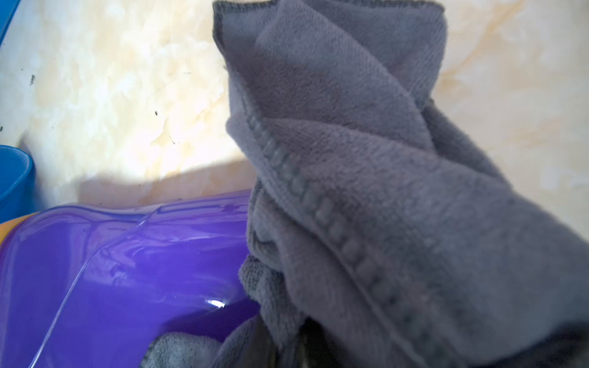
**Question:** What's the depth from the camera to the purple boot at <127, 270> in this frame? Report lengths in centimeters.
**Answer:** 13.3 cm

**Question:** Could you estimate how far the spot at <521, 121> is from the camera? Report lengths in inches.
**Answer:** 3.3 in

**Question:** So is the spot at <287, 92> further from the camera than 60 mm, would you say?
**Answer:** Yes

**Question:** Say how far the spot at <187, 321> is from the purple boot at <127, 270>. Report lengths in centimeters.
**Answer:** 5.0 cm

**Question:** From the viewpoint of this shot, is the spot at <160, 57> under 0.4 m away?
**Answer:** Yes

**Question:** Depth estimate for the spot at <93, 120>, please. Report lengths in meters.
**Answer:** 0.186 m

